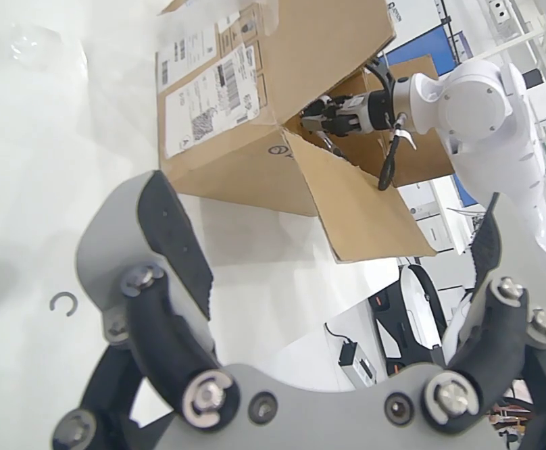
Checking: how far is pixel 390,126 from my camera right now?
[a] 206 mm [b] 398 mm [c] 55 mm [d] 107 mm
[b]

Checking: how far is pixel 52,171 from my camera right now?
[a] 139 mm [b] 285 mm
[b]

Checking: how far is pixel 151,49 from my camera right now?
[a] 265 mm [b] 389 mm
[b]

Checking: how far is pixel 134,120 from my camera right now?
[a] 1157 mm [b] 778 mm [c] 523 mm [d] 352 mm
[d]

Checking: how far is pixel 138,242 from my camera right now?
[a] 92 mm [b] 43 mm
[a]

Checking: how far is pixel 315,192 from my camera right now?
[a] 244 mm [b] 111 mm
[a]

